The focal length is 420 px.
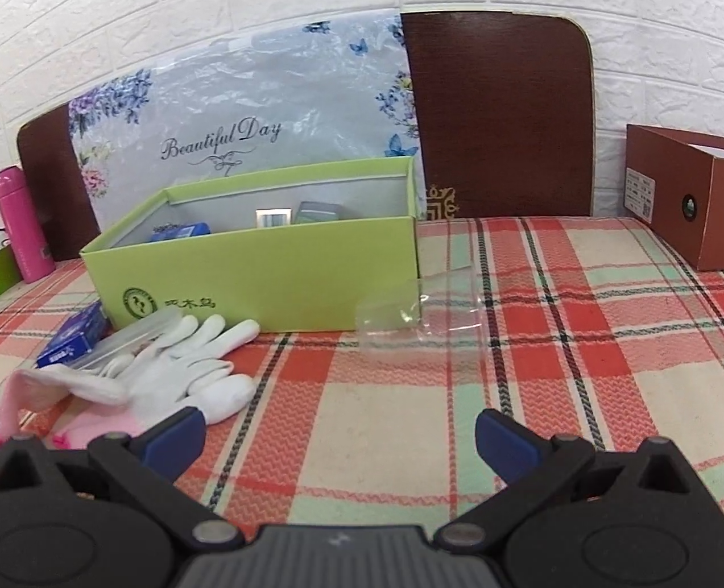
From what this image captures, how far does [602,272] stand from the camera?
13.00 inches

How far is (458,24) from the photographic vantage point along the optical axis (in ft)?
1.25

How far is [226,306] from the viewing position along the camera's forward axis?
1.025 ft

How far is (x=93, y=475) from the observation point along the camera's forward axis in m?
0.07

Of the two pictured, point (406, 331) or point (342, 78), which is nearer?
point (406, 331)

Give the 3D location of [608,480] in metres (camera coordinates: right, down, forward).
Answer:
(0.054, 0.039, 0.073)

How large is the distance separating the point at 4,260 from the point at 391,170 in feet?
2.08

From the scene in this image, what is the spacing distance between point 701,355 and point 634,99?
1.113 feet

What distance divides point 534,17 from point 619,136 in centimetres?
17.8

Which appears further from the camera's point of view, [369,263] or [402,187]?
[402,187]

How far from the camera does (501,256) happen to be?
1.234 feet

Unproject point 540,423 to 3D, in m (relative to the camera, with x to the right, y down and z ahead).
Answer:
(0.100, 0.071, 0.212)

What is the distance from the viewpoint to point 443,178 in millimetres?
466

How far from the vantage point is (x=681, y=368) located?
223mm

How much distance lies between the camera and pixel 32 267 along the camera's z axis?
1.746 feet

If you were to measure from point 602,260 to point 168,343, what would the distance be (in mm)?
379

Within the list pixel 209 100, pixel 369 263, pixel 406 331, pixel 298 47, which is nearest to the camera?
pixel 369 263

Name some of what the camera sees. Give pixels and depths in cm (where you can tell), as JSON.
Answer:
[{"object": "clear plastic cup", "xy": [417, 317]}, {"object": "brown box", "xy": [707, 201]}, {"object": "gloves", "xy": [178, 371], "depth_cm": 27.3}, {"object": "green box", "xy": [257, 292], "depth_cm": 30.2}]
